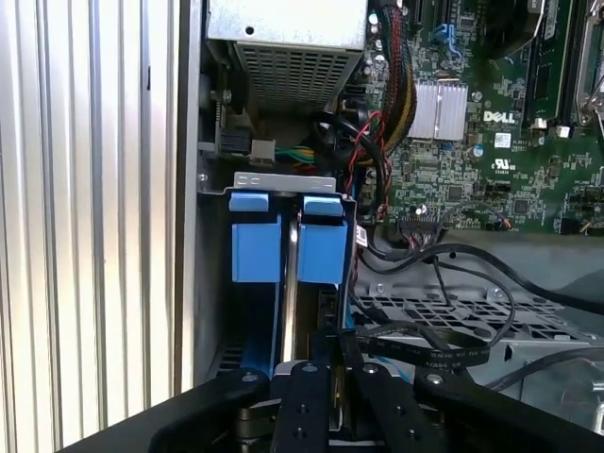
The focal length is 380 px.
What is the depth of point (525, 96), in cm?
30.0
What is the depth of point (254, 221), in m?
0.165
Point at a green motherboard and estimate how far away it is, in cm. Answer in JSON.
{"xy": [540, 175], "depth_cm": 31.1}
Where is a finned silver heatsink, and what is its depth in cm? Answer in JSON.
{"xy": [441, 101], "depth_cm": 29.2}
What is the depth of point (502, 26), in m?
0.248
